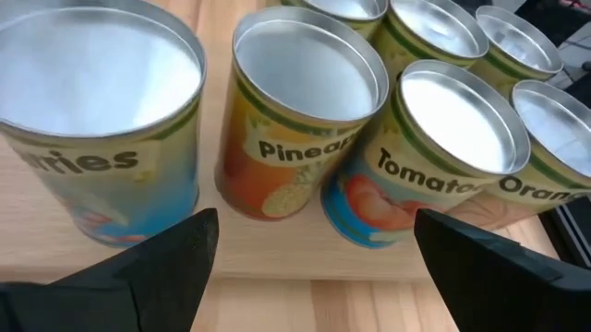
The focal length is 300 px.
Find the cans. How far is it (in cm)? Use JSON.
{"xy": [305, 120], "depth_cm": 10.5}
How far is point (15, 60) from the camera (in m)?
0.086
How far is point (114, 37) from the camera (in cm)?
10.1
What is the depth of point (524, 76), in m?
0.186
